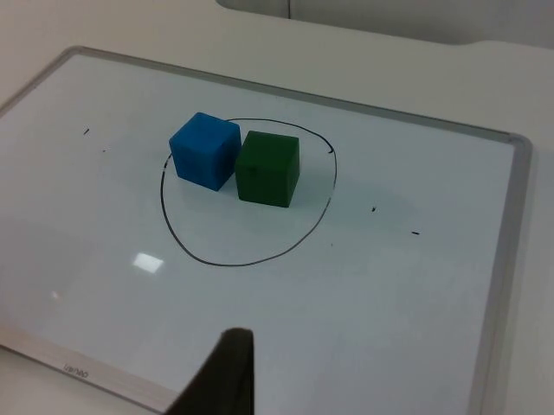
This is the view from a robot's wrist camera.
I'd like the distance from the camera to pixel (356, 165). 53.7 cm.
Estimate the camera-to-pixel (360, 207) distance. 49.9 cm.
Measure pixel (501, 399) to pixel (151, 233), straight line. 31.8 cm.
